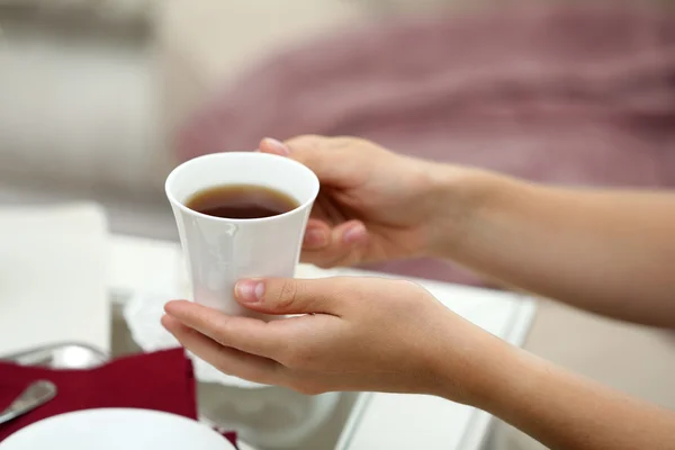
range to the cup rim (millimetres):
634
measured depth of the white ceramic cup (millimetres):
644
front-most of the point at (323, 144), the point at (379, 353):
point at (379, 353)
